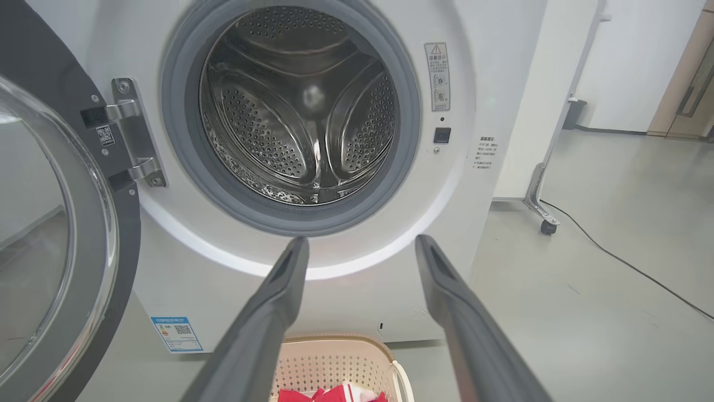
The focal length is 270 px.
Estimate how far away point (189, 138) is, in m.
0.347
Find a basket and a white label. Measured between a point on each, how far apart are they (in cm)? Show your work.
Basket: pixel (323, 360), depth ≈ 47.0 cm
White label: pixel (437, 59), depth ≈ 30.8 cm
Offset in the image plane ≈ 45.9 cm
Depth offset = 47.0 − 30.8 = 16.2 cm
Total distance = √(offset in the image plane² + depth offset²) = √(45.9² + 16.2²) = 48.7 cm
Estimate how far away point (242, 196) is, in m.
0.397
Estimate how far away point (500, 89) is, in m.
0.320
